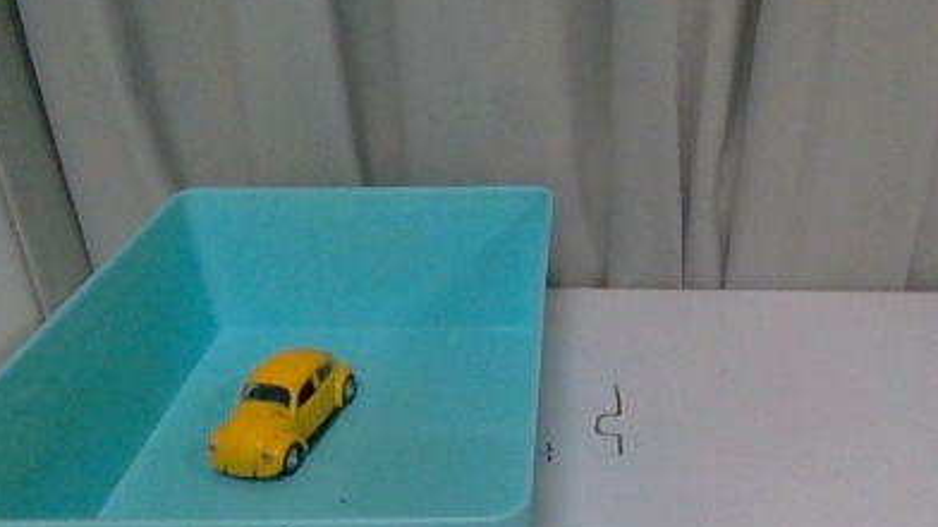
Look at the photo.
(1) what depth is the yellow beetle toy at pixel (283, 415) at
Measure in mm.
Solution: 499 mm
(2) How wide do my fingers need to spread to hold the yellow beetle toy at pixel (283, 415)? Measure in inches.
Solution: 1.8 in
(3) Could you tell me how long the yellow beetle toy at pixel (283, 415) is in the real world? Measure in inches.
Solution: 3.3 in
